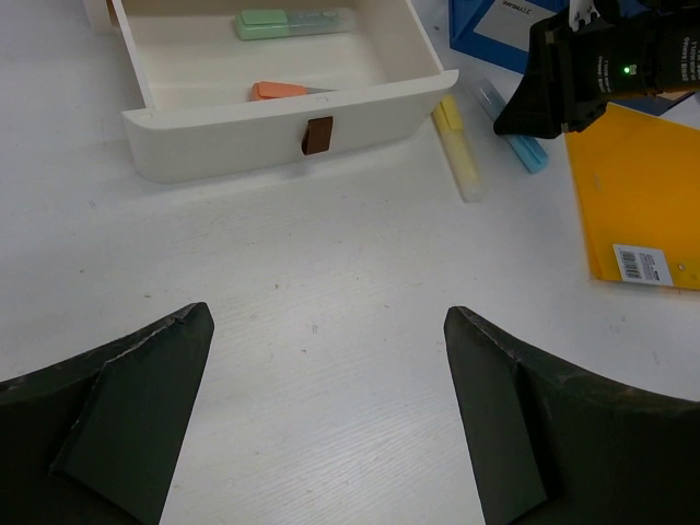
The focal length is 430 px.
Operator: From where the camera is, is the spot at (144, 168) the more distant one compared to the spot at (476, 428)? Answer yes or no.
Robot: yes
Operator: From where the camera is, is the spot at (18, 259) the more distant one compared to the spot at (400, 104)? Answer yes or no.
Robot: no
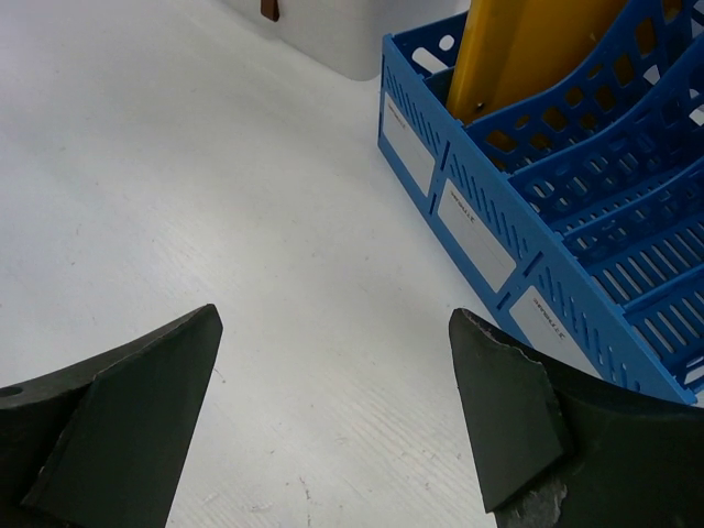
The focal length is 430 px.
Operator: From where the camera is, is the spot at (45, 253) the more distant one compared to the spot at (638, 398)? Answer yes or no.
Robot: yes
Operator: From where the camera is, is the spot at (672, 395) the more distant one compared to the spot at (233, 370)? Answer yes or no.
Robot: no
